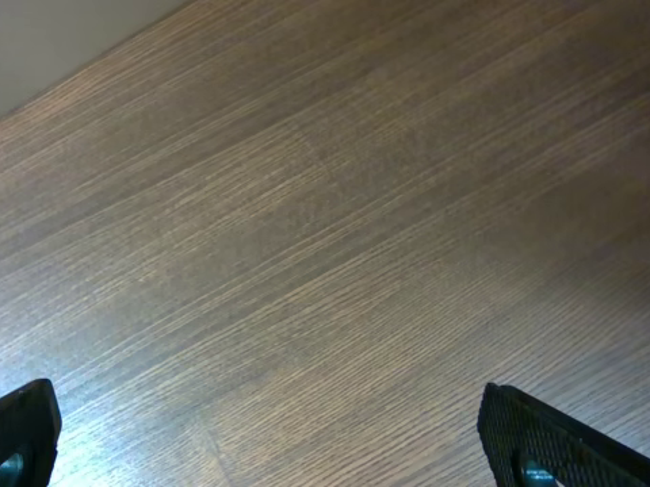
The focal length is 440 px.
Q: distance camera the spot at (186,150)
A: approx. 33.8 cm
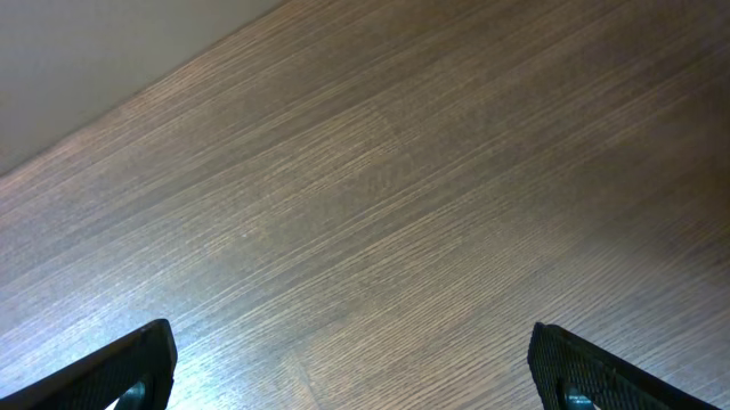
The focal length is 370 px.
Q: distance camera the spot at (366,237)
A: approx. 31.9 cm
